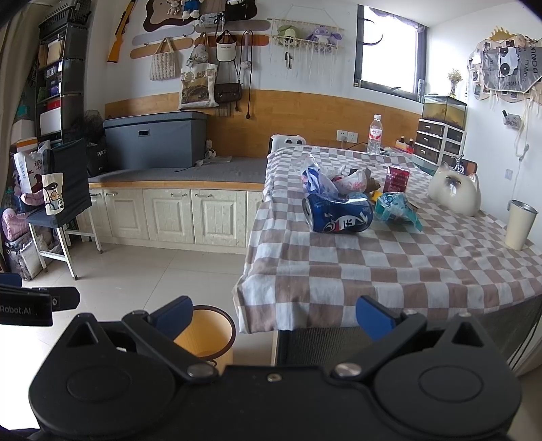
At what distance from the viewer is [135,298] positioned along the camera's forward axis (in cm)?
121.3

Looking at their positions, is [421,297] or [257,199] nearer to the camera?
[421,297]

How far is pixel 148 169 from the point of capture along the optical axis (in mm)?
1588

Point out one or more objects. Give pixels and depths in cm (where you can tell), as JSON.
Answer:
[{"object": "cream cup", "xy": [520, 226]}, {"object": "blue-white plastic bag", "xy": [317, 180], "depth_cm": 49.7}, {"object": "cat-shaped ornament", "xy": [456, 193], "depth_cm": 56.1}, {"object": "teal wrapper", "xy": [395, 207], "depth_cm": 42.3}, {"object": "crushed blue can", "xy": [339, 214], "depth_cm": 36.8}, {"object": "red packet", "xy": [396, 179], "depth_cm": 54.0}]

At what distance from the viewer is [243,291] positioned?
0.926 ft

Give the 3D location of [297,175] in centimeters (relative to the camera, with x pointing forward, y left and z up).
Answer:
(71.4, -5.9, 17.5)

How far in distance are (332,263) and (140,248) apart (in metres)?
1.717

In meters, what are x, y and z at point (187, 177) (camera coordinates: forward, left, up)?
(1.438, 0.544, 0.351)

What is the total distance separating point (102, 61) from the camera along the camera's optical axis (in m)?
1.391

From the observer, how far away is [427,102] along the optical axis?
140.2 cm

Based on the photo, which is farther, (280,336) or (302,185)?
(302,185)

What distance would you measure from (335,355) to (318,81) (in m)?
1.913

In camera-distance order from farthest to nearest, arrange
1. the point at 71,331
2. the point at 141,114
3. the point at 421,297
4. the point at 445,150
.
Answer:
the point at 141,114 → the point at 445,150 → the point at 421,297 → the point at 71,331

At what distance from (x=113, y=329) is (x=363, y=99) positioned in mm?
2105

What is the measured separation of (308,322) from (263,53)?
76.97 inches

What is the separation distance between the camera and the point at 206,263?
5.158 feet

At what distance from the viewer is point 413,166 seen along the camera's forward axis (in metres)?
1.036

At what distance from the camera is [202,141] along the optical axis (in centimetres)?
172.2
